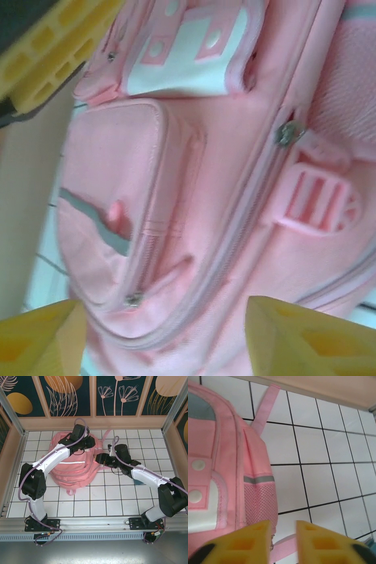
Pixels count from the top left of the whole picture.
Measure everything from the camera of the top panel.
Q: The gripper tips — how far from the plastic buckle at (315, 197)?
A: 0.105 metres
